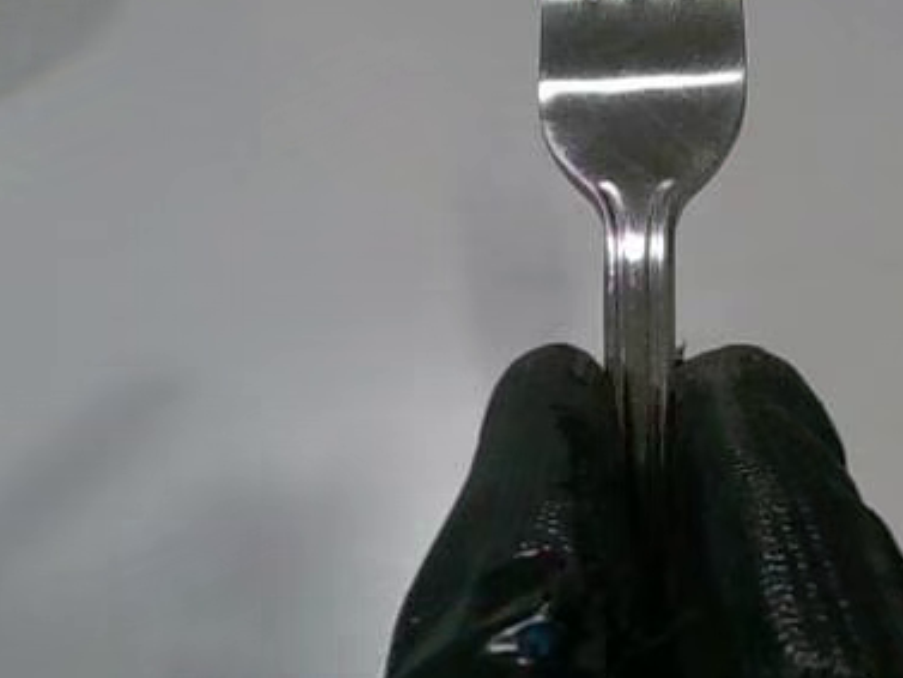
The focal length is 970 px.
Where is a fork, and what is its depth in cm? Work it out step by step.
Pixel: (640, 89)
Edges: (554, 158), (724, 158)
Apparent span = 724 - 554 = 170 px
Real span ~ 1.9 cm
Distance = focal length * real span / apparent span = 970 * 1.9 / 170 = 10.8 cm
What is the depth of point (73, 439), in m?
0.218
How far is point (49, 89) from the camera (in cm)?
33.5
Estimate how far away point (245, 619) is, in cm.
18.0
